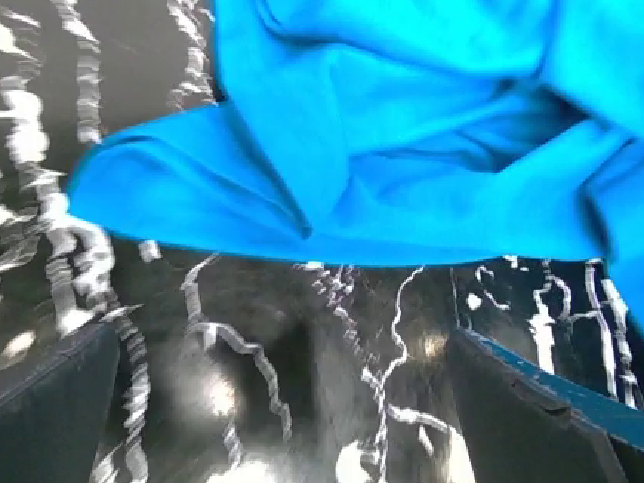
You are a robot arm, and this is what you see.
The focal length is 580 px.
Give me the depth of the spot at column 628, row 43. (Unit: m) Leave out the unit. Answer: 0.243
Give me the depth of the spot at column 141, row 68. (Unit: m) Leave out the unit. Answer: 0.235
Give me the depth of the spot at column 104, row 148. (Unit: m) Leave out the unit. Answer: 0.206
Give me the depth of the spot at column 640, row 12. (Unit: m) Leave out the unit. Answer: 0.246
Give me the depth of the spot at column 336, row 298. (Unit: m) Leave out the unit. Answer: 0.242
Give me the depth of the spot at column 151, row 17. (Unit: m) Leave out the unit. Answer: 0.240
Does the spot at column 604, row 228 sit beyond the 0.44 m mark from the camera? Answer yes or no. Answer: No
